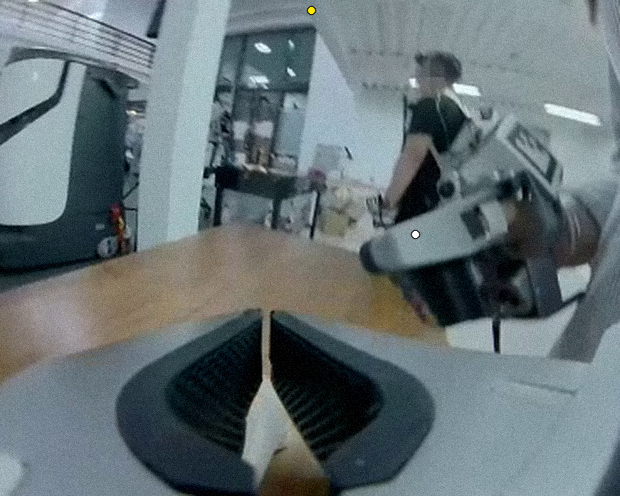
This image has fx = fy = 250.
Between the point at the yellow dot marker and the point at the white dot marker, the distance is 10 feet.
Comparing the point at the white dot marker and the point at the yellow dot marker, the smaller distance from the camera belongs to the point at the white dot marker.
